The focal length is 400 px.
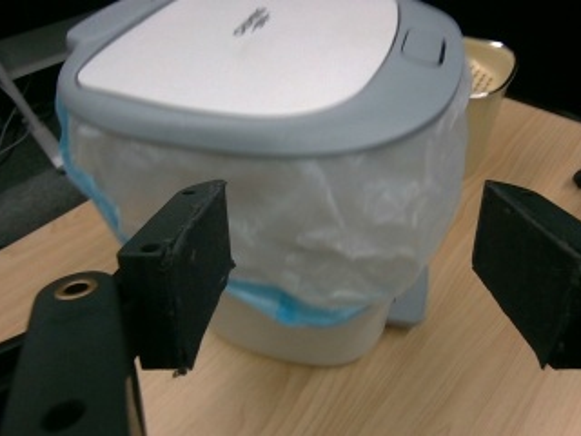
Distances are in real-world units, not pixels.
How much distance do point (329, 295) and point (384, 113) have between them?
9.9cm

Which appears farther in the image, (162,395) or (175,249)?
(162,395)

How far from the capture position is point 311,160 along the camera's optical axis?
6.18 inches

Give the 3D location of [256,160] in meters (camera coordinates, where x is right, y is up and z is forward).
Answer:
(-0.013, 0.023, 0.162)

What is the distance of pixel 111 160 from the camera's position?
0.610 ft

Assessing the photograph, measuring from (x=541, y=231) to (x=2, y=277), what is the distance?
0.524 m

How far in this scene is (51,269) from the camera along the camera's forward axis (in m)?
0.451

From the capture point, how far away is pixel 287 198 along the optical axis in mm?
170

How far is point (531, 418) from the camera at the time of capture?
0.289m

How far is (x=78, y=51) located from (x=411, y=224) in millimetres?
177

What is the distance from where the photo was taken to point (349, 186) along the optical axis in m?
0.163

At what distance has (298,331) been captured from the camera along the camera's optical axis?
0.971 ft

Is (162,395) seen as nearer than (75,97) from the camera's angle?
No

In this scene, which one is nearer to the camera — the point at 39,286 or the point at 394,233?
the point at 394,233

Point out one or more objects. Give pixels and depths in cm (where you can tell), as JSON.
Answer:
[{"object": "canister", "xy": [491, 82]}, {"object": "bin", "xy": [260, 82], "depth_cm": 17.8}]

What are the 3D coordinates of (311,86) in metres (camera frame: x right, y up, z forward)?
(0.009, 0.058, 0.172)

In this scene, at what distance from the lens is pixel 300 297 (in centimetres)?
21.0

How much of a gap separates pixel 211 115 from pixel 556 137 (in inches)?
21.24
